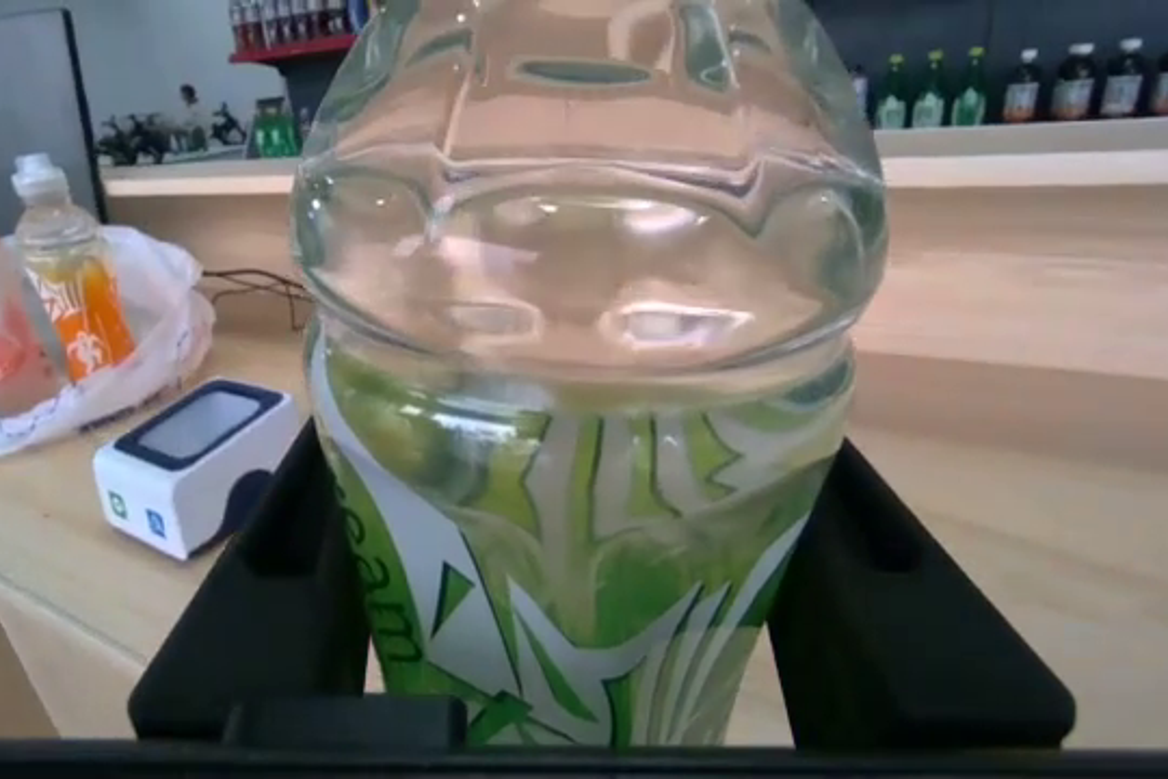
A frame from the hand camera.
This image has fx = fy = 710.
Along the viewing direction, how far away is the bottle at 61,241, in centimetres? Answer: Its depth is about 61.2 cm.
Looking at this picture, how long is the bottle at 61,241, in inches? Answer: Roughly 7.5 in.
